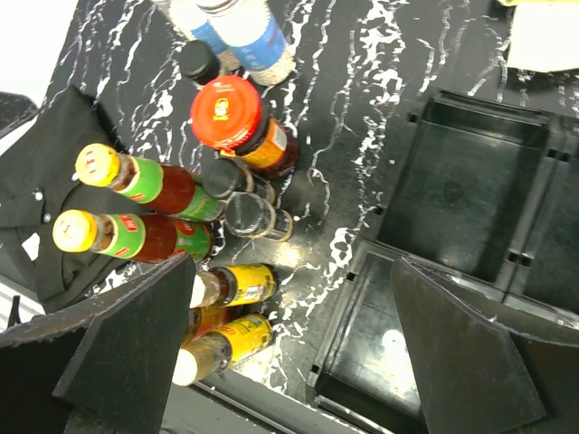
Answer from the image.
**is the red-lidded jar @ (x=233, y=124) thinner than 2.5 centimeters across
Yes or no?**
No

**Please compare the yellow label @ (x=248, y=334) and the red-lidded jar @ (x=233, y=124) and say which is nearer to the camera.**
red-lidded jar

